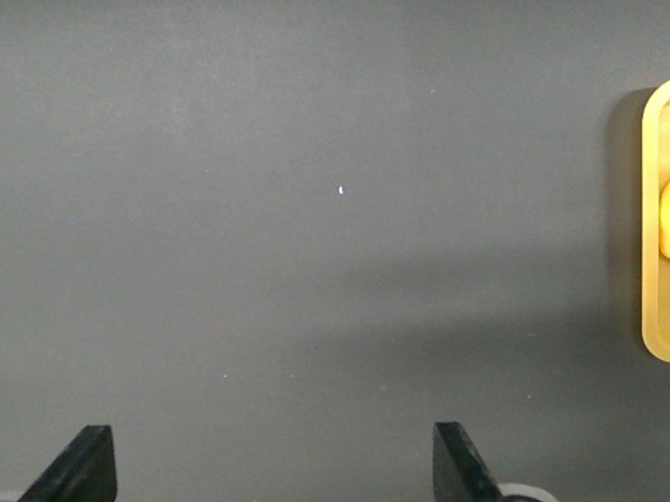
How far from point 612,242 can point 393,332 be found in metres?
0.227

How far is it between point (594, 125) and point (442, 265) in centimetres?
18.9

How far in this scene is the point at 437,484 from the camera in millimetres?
145

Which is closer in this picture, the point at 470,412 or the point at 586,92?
the point at 586,92

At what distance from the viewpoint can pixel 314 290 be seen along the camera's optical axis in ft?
1.749

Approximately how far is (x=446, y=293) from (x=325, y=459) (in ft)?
0.702

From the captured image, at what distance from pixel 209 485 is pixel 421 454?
0.741 feet

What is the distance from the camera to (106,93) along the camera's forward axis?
494mm

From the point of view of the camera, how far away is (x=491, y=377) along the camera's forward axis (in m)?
0.555

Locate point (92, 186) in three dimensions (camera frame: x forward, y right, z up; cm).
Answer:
(50.9, -23.2, 6.2)

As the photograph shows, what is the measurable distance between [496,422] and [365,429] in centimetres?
13.4

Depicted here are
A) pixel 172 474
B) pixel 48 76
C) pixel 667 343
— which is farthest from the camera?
pixel 172 474

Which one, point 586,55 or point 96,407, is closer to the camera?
point 586,55

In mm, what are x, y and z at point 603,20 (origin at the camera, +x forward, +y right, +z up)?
(497, 239, 207)

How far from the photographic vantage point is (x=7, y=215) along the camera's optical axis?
0.511 metres

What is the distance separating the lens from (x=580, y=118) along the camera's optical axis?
51.2cm

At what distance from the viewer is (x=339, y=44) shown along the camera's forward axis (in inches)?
19.41

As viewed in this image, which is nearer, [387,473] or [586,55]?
[586,55]

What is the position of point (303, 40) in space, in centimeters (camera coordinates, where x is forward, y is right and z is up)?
(49.2, -2.9, 19.1)

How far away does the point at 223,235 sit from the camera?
52.1 centimetres

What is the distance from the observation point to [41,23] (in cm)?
48.1

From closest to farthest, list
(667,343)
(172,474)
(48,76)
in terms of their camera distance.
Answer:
(48,76) < (667,343) < (172,474)

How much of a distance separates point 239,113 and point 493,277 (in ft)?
0.945
